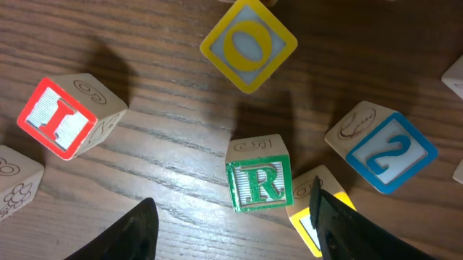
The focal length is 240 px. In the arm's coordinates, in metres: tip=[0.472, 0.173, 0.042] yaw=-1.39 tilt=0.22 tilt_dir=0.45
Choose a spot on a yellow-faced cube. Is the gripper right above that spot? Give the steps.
Yellow-faced cube: pixel (249, 43)
Spot straight below the gripper: (231, 195)
Gap right in the picture: about 0.007 m
Gap up in the picture: about 0.068 m
Picture right, in the arm's axes = (cos(yaw), sin(yaw)) = (cos(-1.39), sin(-1.39)) = (0.180, -0.984)
Picture up, in the arm's axes = (-sin(yaw), cos(yaw)) = (0.984, 0.180)
Move = gap right * picture right + gap up * picture up = 0.007 * (0.180, -0.984) + 0.068 * (0.984, 0.180) = (0.068, 0.005) m
Goal = tip + move = (0.472, 0.173) + (0.068, 0.005) = (0.540, 0.178) m
Length of the move = sqrt(0.068^2 + 0.005^2) = 0.068 m
Lined up (within 0.02 m)? 0.068 >= 0.02, so no
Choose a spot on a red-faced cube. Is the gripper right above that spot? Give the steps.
Red-faced cube: pixel (73, 112)
Spot straight below the gripper: (231, 195)
Gap right in the picture: about -0.072 m
Gap up in the picture: about 0.039 m
Picture right, in the arm's axes = (cos(yaw), sin(yaw)) = (cos(-1.39), sin(-1.39)) = (0.180, -0.984)
Picture up, in the arm's axes = (-sin(yaw), cos(yaw)) = (0.984, 0.180)
Move = gap right * picture right + gap up * picture up = -0.072 * (0.180, -0.984) + 0.039 * (0.984, 0.180) = (0.025, 0.078) m
Goal = tip + move = (0.472, 0.173) + (0.025, 0.078) = (0.497, 0.251) m
Length of the move = sqrt(0.025^2 + 0.078^2) = 0.082 m
Lined up (within 0.02 m)? 0.082 >= 0.02, so no
